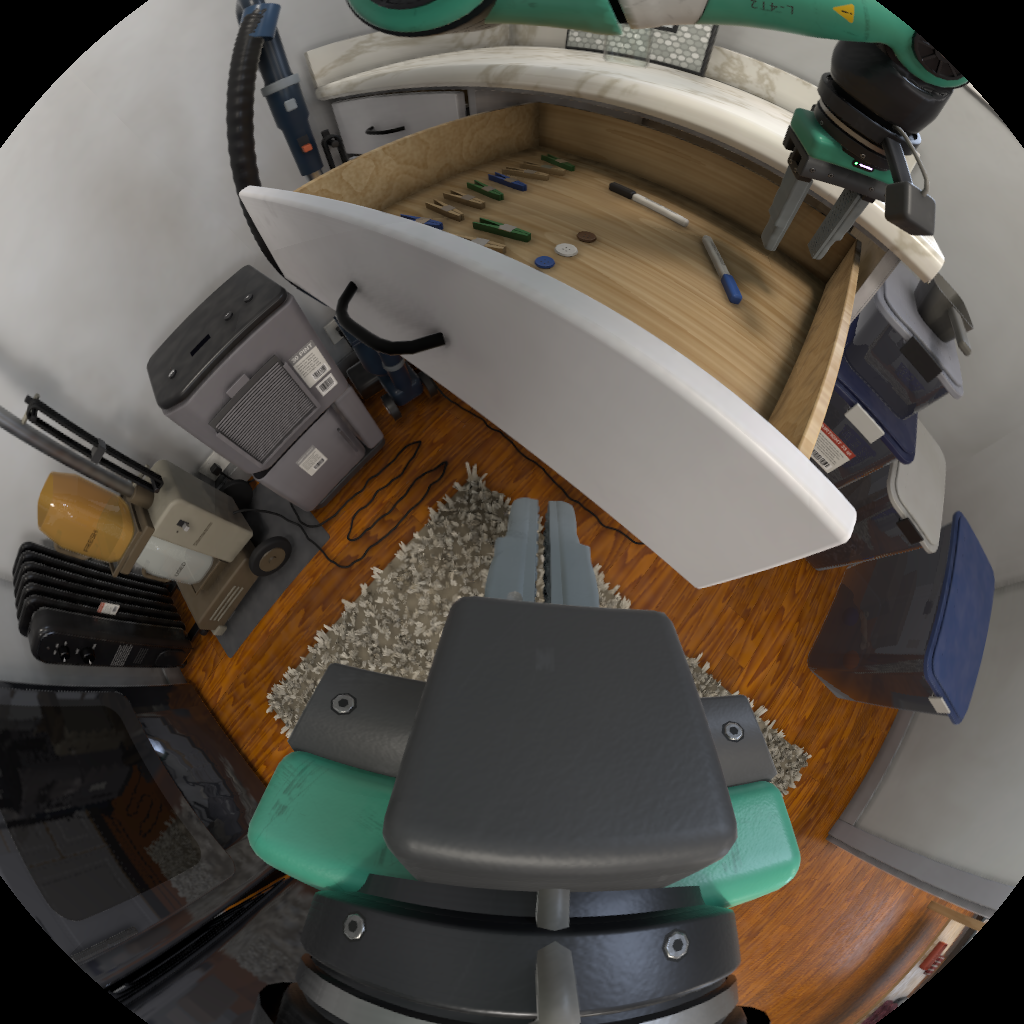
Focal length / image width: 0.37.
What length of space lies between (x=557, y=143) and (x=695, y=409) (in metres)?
0.69

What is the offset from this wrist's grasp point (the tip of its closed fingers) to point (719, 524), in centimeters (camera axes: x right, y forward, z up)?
(9.2, 0.4, -0.4)

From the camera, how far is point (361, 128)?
46.4 centimetres

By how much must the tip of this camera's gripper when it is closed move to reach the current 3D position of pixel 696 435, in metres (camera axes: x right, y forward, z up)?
(0.062, -0.029, 0.033)

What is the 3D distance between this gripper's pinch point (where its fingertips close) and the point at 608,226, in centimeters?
41.0

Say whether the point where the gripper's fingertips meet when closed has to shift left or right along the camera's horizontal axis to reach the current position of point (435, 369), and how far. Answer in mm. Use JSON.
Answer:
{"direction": "left", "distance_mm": 75}

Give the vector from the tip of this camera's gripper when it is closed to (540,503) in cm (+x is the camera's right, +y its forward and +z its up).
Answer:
(6.4, 85.2, 2.5)

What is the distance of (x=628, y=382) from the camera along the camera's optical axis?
0.15 meters

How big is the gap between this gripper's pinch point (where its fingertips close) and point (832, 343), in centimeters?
25.8

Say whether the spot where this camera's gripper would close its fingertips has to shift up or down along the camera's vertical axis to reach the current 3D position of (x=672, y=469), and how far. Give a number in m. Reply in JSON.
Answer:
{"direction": "up", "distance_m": 0.023}

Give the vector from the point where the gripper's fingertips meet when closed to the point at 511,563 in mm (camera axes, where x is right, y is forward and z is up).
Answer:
(-13, -53, -14)

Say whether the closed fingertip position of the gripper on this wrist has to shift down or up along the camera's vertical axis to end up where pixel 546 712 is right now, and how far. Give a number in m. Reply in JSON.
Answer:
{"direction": "down", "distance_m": 0.018}

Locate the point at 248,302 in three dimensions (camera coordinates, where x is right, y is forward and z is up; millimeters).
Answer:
(-485, 502, 385)

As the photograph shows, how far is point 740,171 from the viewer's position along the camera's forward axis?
0.986 ft

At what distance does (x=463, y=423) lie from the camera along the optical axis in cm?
110.2

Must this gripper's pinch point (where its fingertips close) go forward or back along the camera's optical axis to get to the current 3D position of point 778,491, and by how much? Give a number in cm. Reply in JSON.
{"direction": "back", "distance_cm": 4.5}

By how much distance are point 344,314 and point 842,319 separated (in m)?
0.40

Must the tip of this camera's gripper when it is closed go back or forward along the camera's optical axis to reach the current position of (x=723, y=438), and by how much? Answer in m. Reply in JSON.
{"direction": "back", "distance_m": 0.040}

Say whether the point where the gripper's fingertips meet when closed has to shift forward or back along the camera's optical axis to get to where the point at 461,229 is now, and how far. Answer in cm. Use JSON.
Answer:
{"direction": "forward", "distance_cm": 19.1}

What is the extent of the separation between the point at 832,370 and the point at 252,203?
54.8 centimetres
